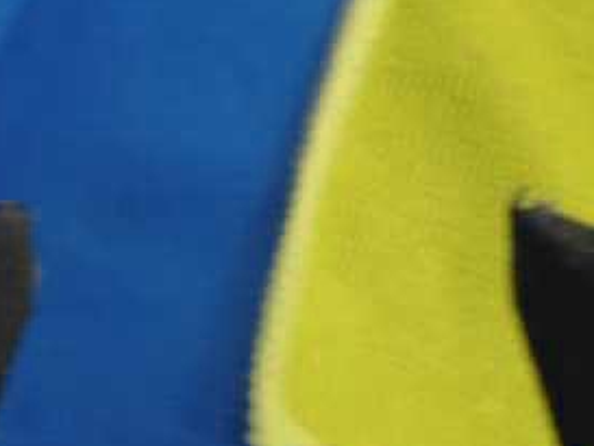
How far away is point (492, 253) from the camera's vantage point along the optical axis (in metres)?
0.234

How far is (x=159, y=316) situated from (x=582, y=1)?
0.093 m

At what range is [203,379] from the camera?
0.733ft

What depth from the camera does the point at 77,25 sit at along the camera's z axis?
0.776ft

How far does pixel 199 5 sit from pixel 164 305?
0.176 feet

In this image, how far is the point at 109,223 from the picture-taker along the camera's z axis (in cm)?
22.7

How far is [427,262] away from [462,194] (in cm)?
1.3

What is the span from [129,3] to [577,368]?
4.87 inches

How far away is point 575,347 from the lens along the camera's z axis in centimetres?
14.2

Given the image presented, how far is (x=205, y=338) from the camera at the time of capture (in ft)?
0.738

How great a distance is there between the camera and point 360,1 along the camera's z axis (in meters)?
0.244

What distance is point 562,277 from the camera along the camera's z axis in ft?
0.472

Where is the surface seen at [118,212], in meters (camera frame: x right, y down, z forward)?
(-0.029, -0.002, 0.228)

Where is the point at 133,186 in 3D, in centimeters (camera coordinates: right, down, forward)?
(-2.7, -0.6, 23.0)

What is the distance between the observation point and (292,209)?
0.763 feet

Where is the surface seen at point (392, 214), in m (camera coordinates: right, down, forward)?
(0.016, -0.001, 0.234)

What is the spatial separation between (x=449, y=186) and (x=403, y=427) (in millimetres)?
41

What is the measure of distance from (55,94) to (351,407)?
0.236 ft
